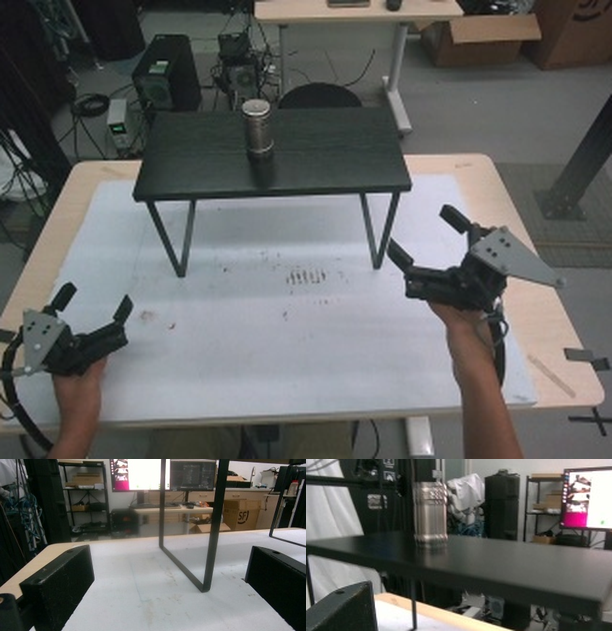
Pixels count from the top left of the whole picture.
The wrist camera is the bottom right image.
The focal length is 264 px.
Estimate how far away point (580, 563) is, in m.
0.262
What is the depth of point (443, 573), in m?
0.232
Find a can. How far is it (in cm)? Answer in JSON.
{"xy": [430, 514], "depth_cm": 32.1}
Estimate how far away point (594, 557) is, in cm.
29.6
